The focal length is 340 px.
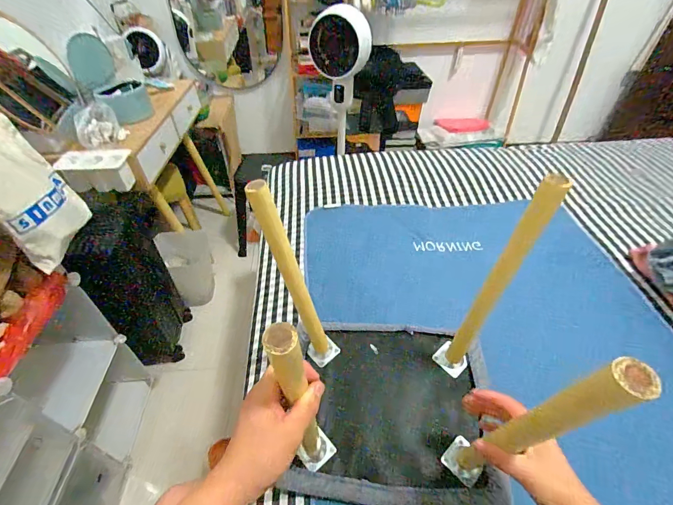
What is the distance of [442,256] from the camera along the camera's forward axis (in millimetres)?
788

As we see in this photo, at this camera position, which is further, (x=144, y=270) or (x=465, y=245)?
(x=144, y=270)

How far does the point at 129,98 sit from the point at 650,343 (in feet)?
5.61

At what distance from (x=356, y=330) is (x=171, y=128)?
1.22 m

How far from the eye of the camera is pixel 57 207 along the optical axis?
72.0 cm

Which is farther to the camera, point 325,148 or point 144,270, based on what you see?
point 325,148

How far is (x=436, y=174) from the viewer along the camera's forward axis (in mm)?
1031

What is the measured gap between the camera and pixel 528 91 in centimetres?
239.1

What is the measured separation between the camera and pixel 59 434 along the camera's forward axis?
763mm

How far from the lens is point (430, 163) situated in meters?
1.08

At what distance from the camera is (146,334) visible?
1.26m

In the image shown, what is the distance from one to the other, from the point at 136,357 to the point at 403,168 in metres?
1.16

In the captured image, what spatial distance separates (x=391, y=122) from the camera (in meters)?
1.93

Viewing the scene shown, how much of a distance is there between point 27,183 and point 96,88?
0.71 meters

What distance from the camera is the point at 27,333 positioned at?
70.7cm

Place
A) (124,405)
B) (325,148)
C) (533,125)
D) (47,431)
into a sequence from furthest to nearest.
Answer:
1. (533,125)
2. (325,148)
3. (124,405)
4. (47,431)

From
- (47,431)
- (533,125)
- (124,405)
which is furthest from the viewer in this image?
(533,125)

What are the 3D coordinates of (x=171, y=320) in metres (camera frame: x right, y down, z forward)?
(-0.683, 0.280, 1.362)

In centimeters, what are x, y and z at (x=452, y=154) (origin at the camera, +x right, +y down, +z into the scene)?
(37.0, -31.2, 113.2)

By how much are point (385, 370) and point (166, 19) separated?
212.7 cm

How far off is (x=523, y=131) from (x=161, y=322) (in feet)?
8.57

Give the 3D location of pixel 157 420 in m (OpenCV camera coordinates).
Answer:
(-0.680, 0.640, 1.241)

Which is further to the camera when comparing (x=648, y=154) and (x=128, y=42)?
(x=128, y=42)
